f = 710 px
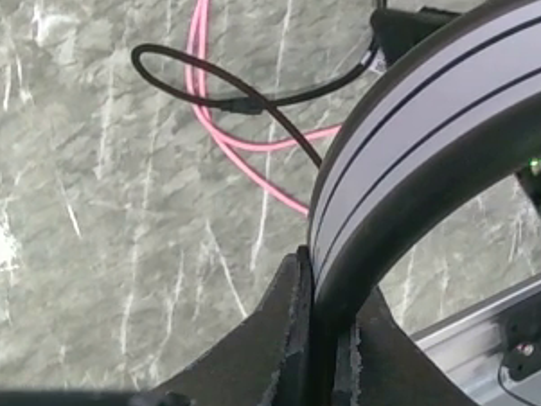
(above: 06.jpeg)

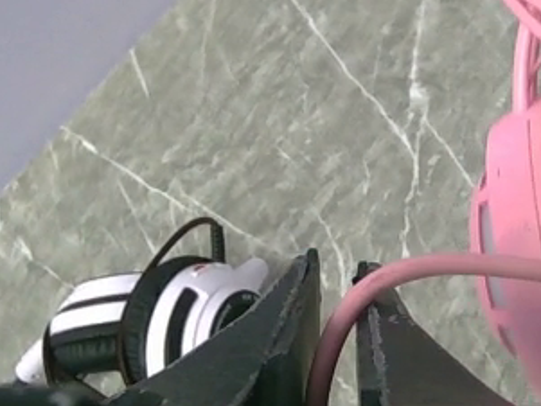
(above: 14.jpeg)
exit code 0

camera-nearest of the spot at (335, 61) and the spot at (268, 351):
The spot at (268, 351)
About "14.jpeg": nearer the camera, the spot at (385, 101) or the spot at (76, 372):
The spot at (76, 372)
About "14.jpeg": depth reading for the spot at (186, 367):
3.6 inches
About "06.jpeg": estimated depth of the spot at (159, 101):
17.3 inches
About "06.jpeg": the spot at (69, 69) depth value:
16.5 inches
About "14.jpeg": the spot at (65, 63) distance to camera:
25.0 inches
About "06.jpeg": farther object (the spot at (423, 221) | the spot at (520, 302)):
The spot at (520, 302)
